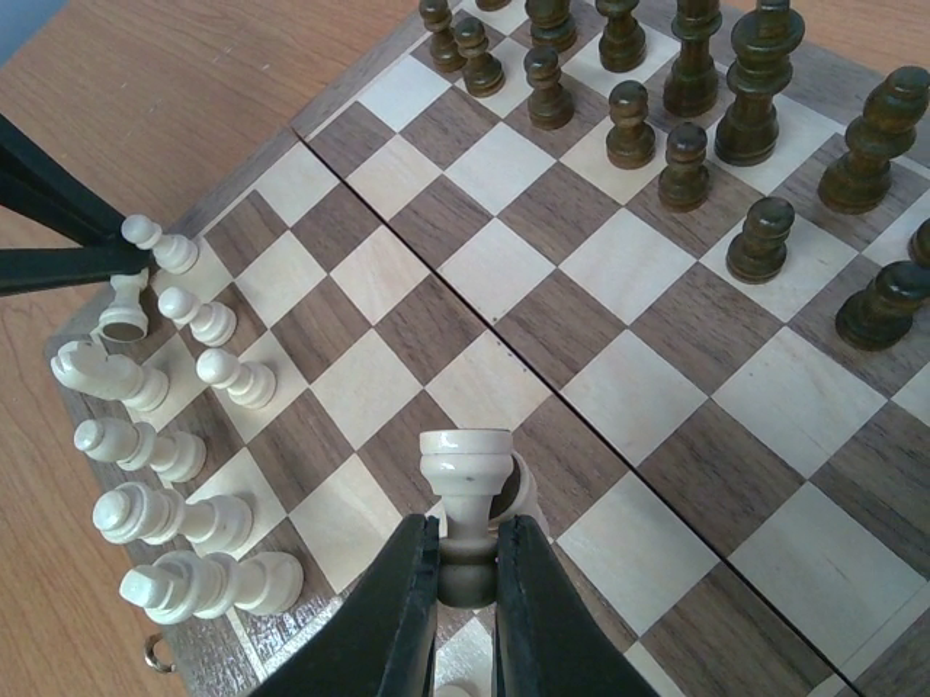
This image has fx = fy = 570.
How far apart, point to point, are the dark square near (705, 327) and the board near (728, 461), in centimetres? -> 3.8 cm.
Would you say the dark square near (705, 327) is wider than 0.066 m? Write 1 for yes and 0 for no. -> 0
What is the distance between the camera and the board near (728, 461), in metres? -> 0.148 m.
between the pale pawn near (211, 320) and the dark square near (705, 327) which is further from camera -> The pale pawn.
